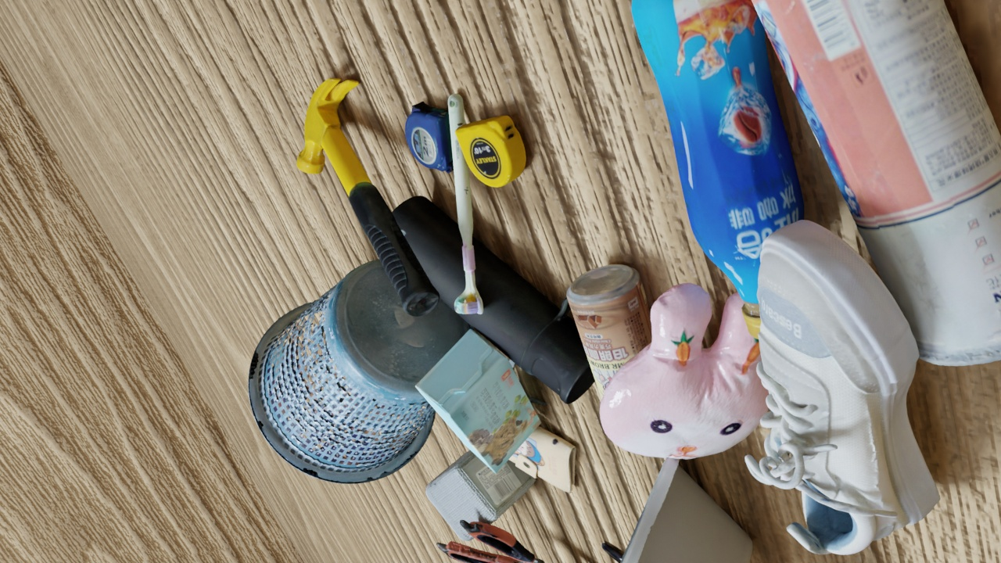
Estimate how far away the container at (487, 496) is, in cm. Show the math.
Opposite edges: (443, 519), (512, 462)
Real size parallel to the image plane ≈ 11.1 cm
Size in the image = sqrt((512 - 443)^2 + (519 - 462)^2) = 89 px
Focal length ≈ 720 px
Depth = focal length * real size / size in the image = 720 * 11.1 / 89 = 89.8 cm
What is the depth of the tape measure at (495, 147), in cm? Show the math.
Opposite edges: (482, 119), (505, 185)
Real size parallel to the image plane ≈ 5.7 cm
Size in the image = sqrt((505 - 482)^2 + (185 - 119)^2) = 70 px
Depth = focal length * real size / size in the image = 720 * 5.7 / 70 = 58.6 cm
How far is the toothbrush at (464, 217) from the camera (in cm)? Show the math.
Opposite edges: (461, 96), (469, 314)
Real size parallel to the image plane ≈ 18.8 cm
Size in the image = sqrt((469 - 461)^2 + (314 - 96)^2) = 218 px
Depth = focal length * real size / size in the image = 720 * 18.8 / 218 = 62.1 cm
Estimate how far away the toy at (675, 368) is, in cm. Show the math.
Opposite edges: (685, 283), (685, 459)
Real size parallel to the image plane ≈ 12.5 cm
Size in the image = 459 - 283 = 176 px
Depth = focal length * real size / size in the image = 720 * 12.5 / 176 = 51.1 cm
